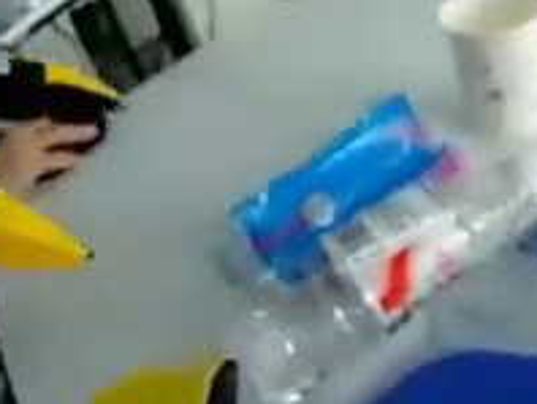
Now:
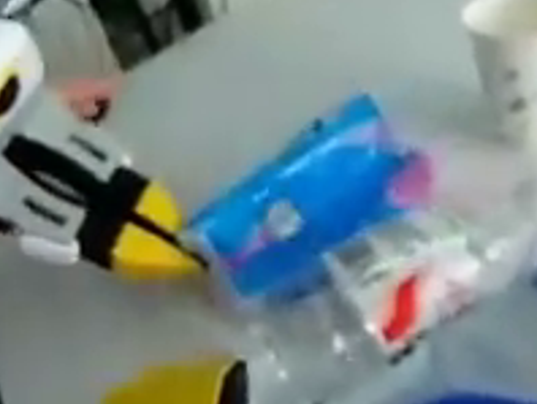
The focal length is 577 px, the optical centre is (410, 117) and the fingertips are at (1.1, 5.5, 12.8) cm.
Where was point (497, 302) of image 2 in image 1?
[485, 267]
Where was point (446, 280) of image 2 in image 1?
[436, 252]
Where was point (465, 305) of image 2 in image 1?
[454, 272]
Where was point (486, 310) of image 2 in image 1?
[476, 275]
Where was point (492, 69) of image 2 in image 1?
[468, 64]
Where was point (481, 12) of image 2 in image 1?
[457, 11]
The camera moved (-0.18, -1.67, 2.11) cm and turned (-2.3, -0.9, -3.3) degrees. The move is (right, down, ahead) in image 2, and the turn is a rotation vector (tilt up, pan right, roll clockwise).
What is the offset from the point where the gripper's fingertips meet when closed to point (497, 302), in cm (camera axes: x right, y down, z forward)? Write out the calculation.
Same point in image 1: (485, 267)
Lens distortion: small
With the camera's turn undone = (485, 267) rotated by (2.3, 0.9, 3.3) degrees = (485, 247)
Parallax in y = 247 − 302 = -55 px
Pixels from centre = 247 − 117 = 130 px
Depth = (focal length × move down − pixels from centre × move ahead) ÷ parallax = (577 × (-1.67) − 130 × 2.11) ÷ (-55) = (-963.59 − 274.3) ÷ (-55) = -1237.89 ÷ (-55) = 22.5 cm
Right of the camera ≈ 3.6 cm
Down from the camera ≈ 7.6 cm
Offset = (right, down, depth) − fingertips = (3.6, 7.6, 22.5) − (1.1, 5.5, 12.8) = (2.5, 2.1, 9.7) cm
Between the fingers? no
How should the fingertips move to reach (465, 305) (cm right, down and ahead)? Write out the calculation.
Same point in image 1: (454, 272)
Lens distortion: small
With the camera's turn undone = (454, 272) rotated by (2.3, 0.9, 3.3) degrees = (454, 250)
Parallax in y = 250 − 305 = -55 px
Pixels from centre = 250 − 117 = 133 px
Depth = (focal length × move down − pixels from centre × move ahead) ÷ parallax = (577 × (-1.67) − 133 × 2.11) ÷ (-55) = (-963.59 − 280.63) ÷ (-55) = -1244.22 ÷ (-55) = 22.6 cm
Right of the camera ≈ 2.2 cm
Down from the camera ≈ 7.6 cm
Offset = (right, down, depth) − fingertips = (2.2, 7.6, 22.6) − (1.1, 5.5, 12.8) = (1.1, 2.1, 9.8) cm
Between the fingers? no
